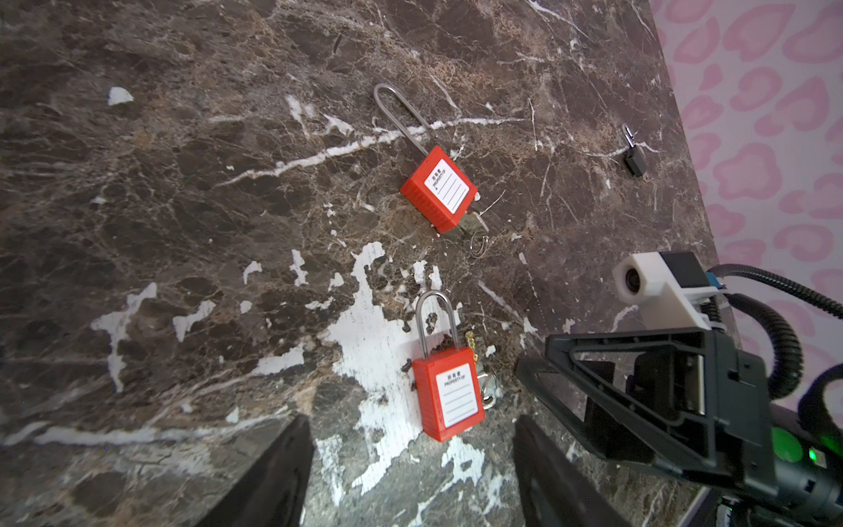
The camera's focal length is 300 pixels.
Applying a synthetic depth-of-field filter focused right near the lens, which would lose less detail, the small dark padlock near (633,156) or the long-shackled red padlock near (446,372)?
the long-shackled red padlock
To crop away whatever lies beyond the long-shackled red padlock near (446,372), on the side opposite the small dark padlock near (633,156), which edge of the image would you trim, left or right?
left
Would `dist(the small dark padlock near (633,156)) < dist(the long-shackled red padlock near (446,372))` evaluate to true, with dist measured from the camera?
no
If the arm must grab whichever item is horizontally nearer the right edge of the image, which does it take, the small dark padlock near (633,156) or the long-shackled red padlock near (446,372)?
the small dark padlock
